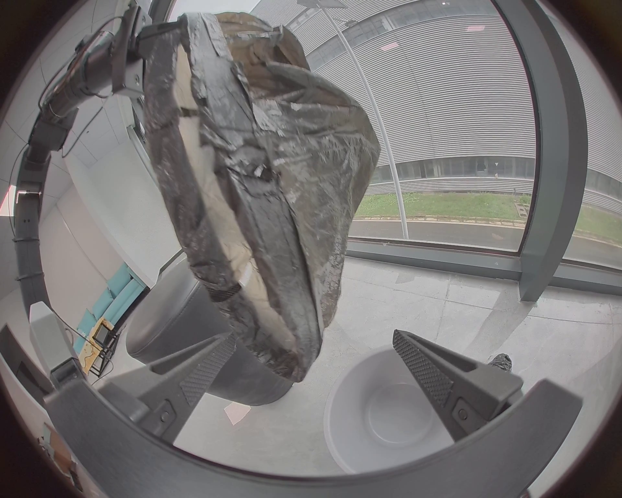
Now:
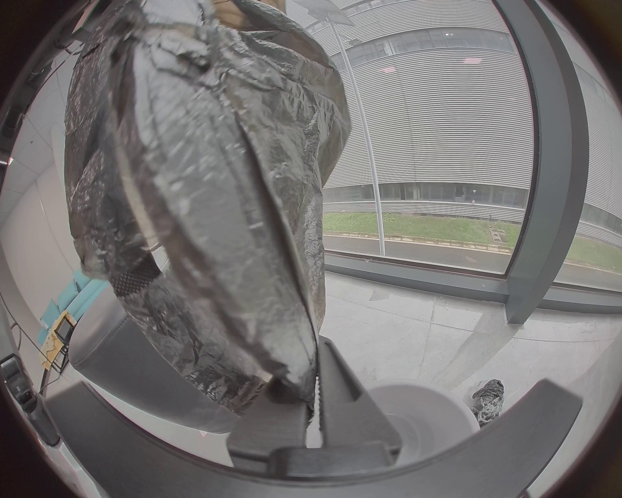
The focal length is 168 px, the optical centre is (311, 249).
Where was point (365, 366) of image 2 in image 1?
[384, 341]
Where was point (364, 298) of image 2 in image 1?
[383, 279]
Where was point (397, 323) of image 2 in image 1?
[413, 301]
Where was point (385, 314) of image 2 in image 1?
[402, 293]
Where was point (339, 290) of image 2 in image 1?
[360, 274]
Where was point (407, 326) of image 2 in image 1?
[422, 303]
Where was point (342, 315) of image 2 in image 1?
[363, 296]
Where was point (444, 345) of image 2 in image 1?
[457, 320]
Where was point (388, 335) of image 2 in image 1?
[406, 312]
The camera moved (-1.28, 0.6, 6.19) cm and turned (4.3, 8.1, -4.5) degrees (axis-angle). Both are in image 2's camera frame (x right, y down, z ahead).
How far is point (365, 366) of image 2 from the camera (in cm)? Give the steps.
Same point in image 1: (384, 341)
Lens distortion: too large to triangulate
Estimated depth ≈ 39.4 cm
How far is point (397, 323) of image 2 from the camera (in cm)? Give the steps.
Same point in image 1: (413, 301)
Lens distortion: too large to triangulate
Estimated depth ≈ 46.8 cm
